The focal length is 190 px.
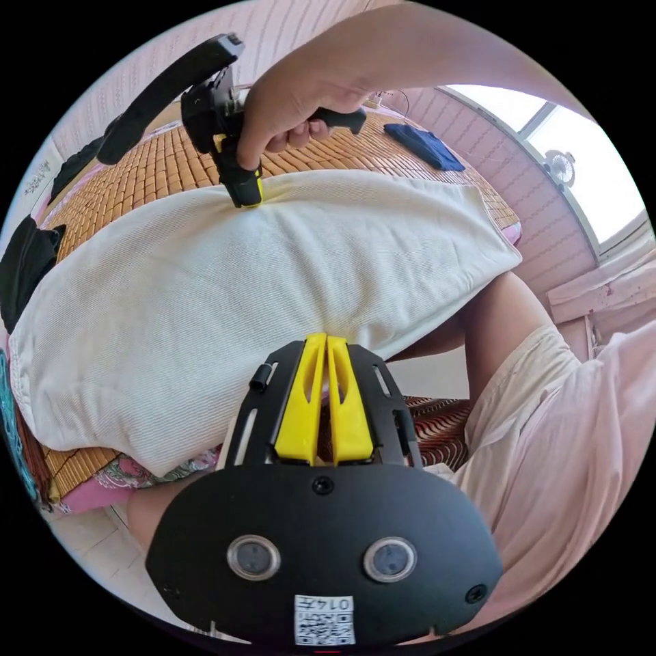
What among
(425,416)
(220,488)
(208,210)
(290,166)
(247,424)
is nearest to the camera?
(220,488)

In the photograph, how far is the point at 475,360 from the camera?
33.6cm

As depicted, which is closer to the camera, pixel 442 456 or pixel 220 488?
pixel 220 488

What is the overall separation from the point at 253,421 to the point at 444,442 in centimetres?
32.3

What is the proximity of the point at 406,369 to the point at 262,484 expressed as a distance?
40.64 inches

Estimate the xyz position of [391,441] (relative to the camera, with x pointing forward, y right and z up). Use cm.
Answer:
(6.2, 2.2, -4.0)

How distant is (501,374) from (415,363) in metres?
0.784

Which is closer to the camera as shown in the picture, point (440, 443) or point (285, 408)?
point (285, 408)

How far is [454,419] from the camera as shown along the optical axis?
0.324m

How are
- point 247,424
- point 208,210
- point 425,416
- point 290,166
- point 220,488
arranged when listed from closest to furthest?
point 220,488
point 247,424
point 208,210
point 290,166
point 425,416

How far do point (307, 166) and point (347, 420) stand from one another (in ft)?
1.471

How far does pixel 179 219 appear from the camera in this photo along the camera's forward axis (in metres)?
0.206

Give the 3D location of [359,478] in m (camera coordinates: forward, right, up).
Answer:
(0.047, 0.008, -0.043)

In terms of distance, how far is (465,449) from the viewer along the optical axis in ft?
0.781

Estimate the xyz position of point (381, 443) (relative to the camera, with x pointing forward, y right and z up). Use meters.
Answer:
(0.062, 0.018, -0.040)

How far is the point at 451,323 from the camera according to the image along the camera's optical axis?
1.549 feet

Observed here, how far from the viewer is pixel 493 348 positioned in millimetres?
295

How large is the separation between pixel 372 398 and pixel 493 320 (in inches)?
15.82

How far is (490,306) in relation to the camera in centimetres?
33.4

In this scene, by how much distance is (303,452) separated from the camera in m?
0.059

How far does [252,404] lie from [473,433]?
1.157ft

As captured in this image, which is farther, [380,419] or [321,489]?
[380,419]

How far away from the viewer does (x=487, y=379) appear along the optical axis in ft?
0.916
